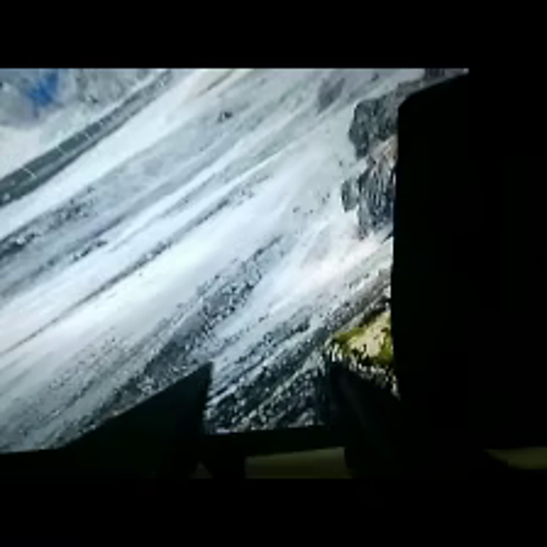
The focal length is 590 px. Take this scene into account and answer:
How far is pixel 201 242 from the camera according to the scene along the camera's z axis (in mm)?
377

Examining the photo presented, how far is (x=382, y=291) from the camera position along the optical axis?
381 millimetres

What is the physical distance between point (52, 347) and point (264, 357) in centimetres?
13.3

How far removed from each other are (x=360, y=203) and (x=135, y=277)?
0.153m

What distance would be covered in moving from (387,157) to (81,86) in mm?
204

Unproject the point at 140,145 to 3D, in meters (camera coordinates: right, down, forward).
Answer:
(-0.074, -0.089, 0.379)

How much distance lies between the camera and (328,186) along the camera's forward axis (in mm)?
384

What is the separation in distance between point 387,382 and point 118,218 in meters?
0.201

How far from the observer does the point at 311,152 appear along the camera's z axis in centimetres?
38.5

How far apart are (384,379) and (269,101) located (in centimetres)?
19.5

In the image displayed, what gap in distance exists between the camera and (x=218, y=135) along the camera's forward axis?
382 mm

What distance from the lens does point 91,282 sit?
37.1 centimetres

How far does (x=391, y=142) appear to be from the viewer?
0.388 m

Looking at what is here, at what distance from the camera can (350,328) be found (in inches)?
14.90

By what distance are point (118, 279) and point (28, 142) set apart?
10.5 cm

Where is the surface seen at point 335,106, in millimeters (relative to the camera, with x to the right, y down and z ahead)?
(53, -117, 386)

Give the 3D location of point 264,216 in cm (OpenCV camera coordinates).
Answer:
(0.6, -4.4, 38.0)

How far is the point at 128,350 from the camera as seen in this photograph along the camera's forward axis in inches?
14.57
